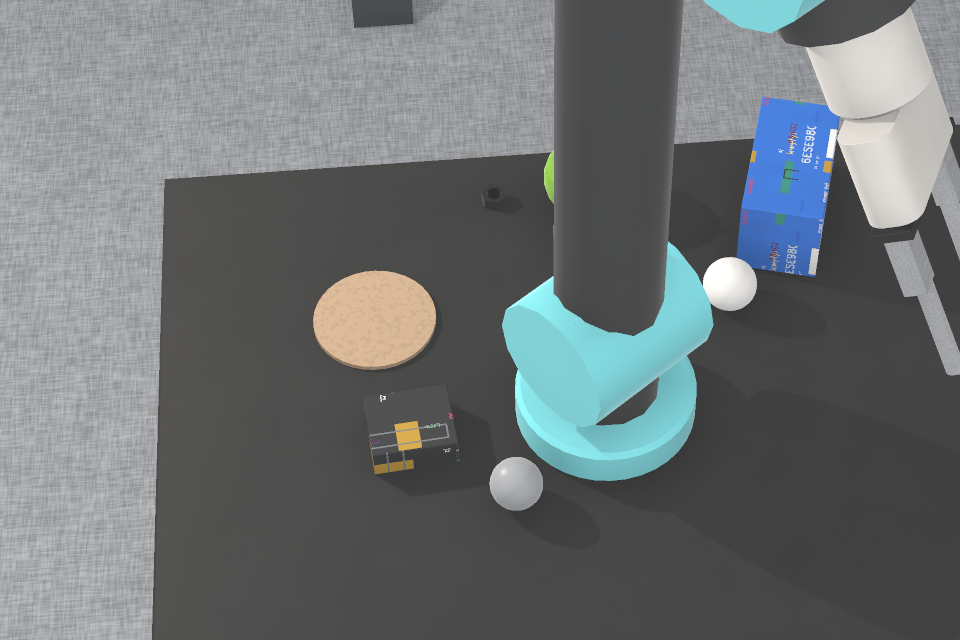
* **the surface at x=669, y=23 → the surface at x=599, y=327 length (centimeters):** 29
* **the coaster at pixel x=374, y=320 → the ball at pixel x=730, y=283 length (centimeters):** 28
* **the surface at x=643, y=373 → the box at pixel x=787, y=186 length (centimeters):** 25
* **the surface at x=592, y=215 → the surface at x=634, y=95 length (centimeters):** 12
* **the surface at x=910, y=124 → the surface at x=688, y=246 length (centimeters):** 63
